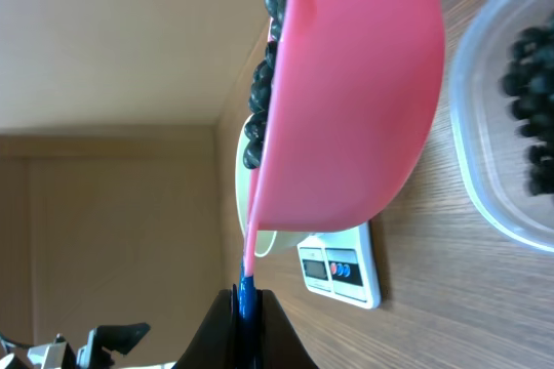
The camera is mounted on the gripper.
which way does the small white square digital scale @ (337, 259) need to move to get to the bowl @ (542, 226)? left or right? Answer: Right.
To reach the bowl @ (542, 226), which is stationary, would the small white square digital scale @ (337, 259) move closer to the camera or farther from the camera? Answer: Closer.
